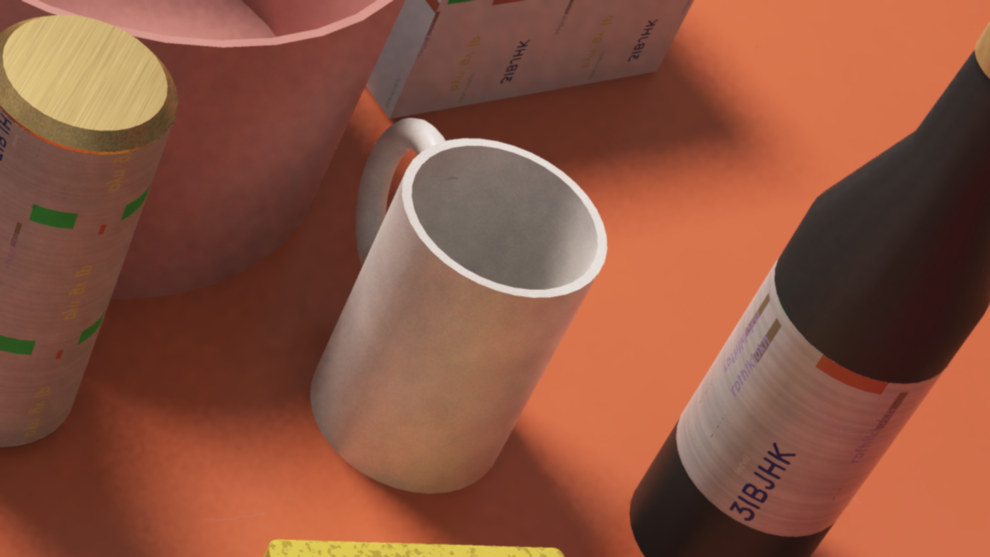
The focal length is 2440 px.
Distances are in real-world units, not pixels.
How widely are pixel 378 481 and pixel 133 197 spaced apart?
0.151 m

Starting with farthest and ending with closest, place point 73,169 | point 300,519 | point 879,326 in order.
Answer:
point 300,519 > point 879,326 > point 73,169

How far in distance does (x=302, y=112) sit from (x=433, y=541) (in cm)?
14.1

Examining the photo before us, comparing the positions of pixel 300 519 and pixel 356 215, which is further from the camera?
pixel 356 215

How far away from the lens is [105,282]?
693mm

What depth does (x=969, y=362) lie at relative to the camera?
3.025 feet

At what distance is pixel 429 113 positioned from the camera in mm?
911

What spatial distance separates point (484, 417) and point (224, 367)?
0.295ft

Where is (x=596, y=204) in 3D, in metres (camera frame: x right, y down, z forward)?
(0.038, -0.027, 0.909)

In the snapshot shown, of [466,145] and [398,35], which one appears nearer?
[466,145]

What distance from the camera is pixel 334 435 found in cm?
77.8

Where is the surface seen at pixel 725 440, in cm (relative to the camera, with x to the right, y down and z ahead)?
(7.1, 5.0, 75.3)

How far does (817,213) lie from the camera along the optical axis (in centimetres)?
71.5

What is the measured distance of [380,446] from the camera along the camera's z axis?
768mm

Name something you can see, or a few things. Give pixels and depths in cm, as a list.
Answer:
- mug (443, 327): 72.9 cm

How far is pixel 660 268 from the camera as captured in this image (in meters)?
0.897

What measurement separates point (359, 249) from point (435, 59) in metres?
0.106

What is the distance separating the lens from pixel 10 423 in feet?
2.363
